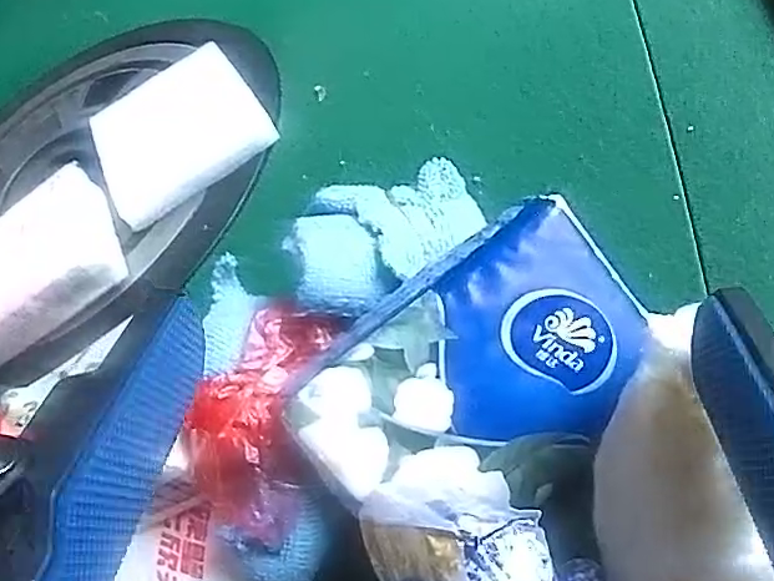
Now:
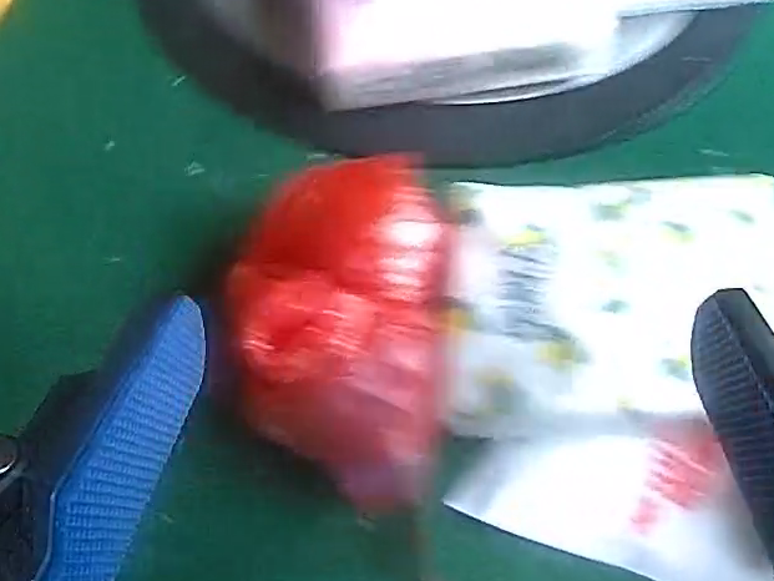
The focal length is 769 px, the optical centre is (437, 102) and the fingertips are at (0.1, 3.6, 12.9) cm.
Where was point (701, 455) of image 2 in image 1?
[192, 531]
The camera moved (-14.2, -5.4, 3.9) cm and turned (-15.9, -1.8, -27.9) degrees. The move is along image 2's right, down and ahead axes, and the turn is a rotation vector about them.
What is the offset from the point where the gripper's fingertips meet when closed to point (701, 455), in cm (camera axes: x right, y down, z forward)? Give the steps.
Same point in image 1: (192, 531)
Lens distortion: too large to triangulate
Estimated depth ≈ 14.4 cm
Right of the camera ≈ 5.6 cm
Down from the camera ≈ 7.5 cm
Offset = (right, down, depth) - fingertips = (5.6, 7.5, 14.4) - (0.1, 3.6, 12.9) = (5.5, 3.9, 1.5) cm
If I closed now, would that point be between the fingertips? no
